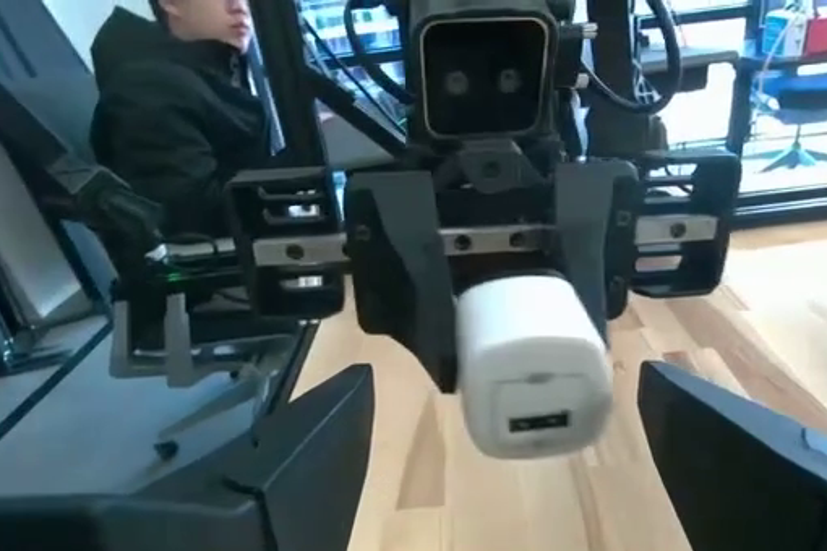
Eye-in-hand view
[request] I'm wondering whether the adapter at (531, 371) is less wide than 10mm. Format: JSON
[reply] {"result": false}
